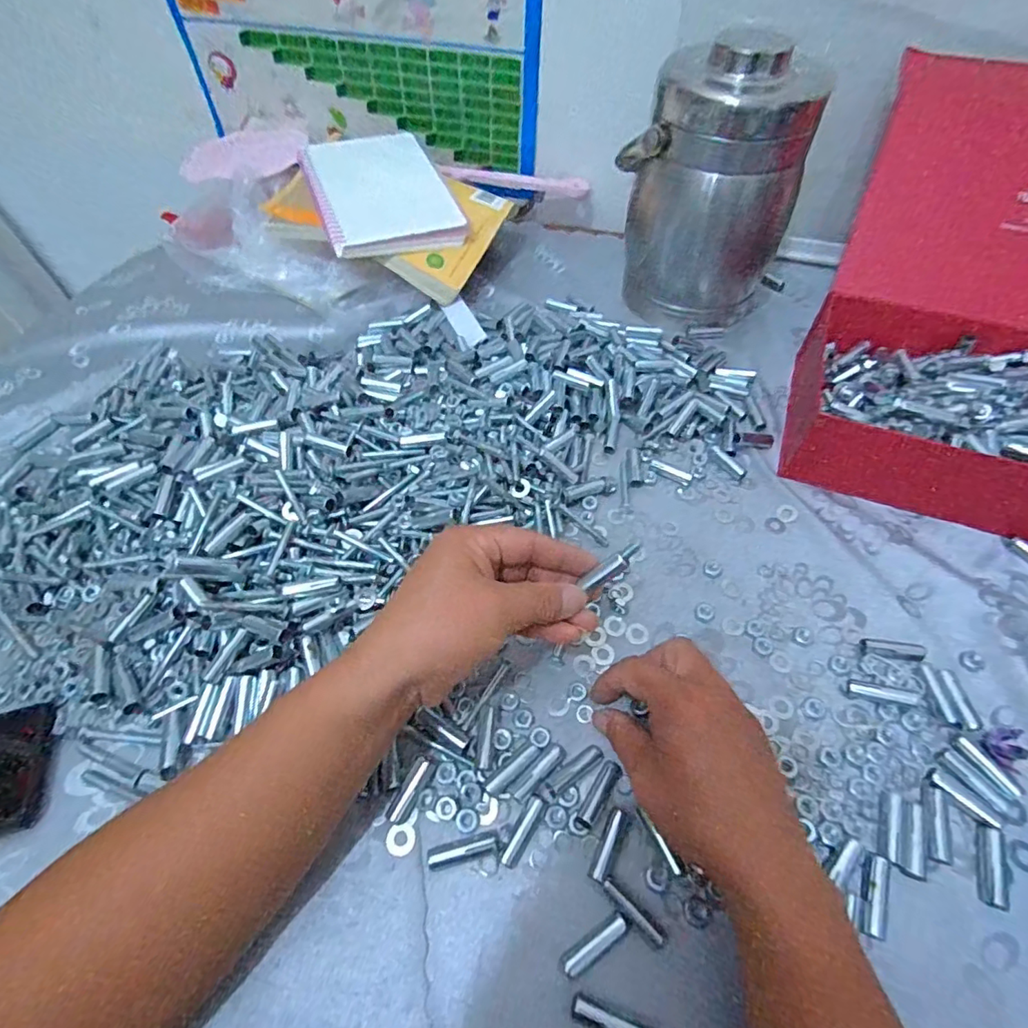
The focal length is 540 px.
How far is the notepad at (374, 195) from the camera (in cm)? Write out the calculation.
Edge pixels: (304, 150), (464, 241)
True span ≈ 21.8 cm
Span in the image = √((464 − 304)² + (241 − 150)²) = 184 px
Depth = focal length × true span ÷ span in the image = 540 × 21.8 ÷ 184 = 64.0 cm
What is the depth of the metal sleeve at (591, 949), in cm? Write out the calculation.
Edge pixels: (563, 973), (626, 921)
True span ≈ 4.4 cm
Span in the image = √((626 − 563)² + (973 − 921)²) = 82 px
Depth = focal length × true span ÷ span in the image = 540 × 4.4 ÷ 82 = 29.0 cm
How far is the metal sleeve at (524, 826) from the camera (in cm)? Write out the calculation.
Edge pixels: (541, 797), (505, 867)
True span ≈ 4.7 cm
Span in the image = √((541 − 505)² + (867 − 797)²) = 79 px
Depth = focal length × true span ÷ span in the image = 540 × 4.7 ÷ 79 = 32.1 cm
